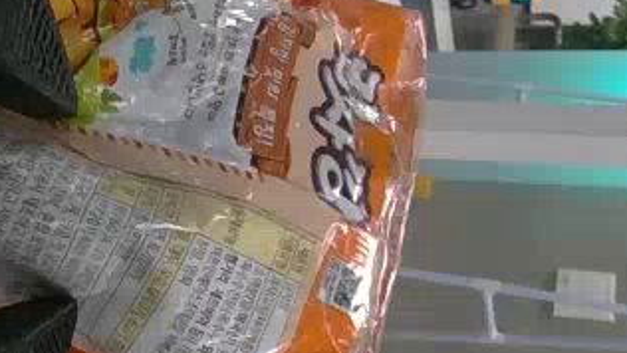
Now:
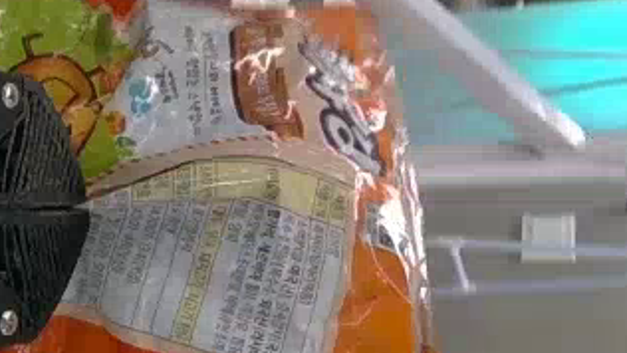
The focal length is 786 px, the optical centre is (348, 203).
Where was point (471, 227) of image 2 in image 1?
[501, 273]
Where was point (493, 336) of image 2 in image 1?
out of view
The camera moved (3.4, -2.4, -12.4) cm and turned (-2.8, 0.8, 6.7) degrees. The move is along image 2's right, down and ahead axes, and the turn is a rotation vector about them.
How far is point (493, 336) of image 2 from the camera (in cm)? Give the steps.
In image 1: out of view, so can't triangulate
Depth ≈ 165.8 cm
